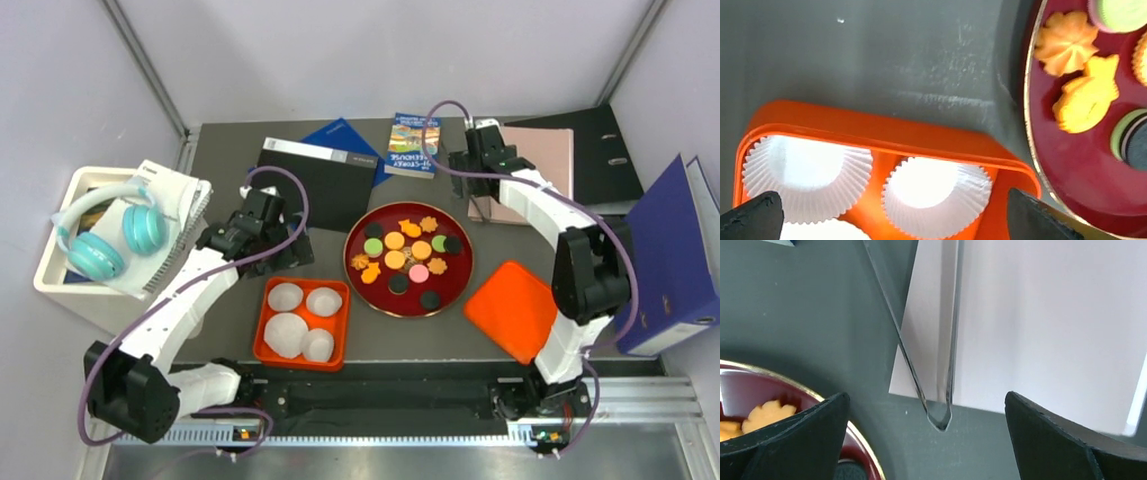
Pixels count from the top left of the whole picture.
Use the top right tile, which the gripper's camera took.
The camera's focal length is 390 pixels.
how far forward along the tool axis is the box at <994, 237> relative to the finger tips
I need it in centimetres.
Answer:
Approximately 5.4 cm.
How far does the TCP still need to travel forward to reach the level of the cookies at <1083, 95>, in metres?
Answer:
0.120 m.
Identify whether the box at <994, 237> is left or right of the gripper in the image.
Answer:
Hmm, right.
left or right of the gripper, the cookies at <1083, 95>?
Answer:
I'd say right.
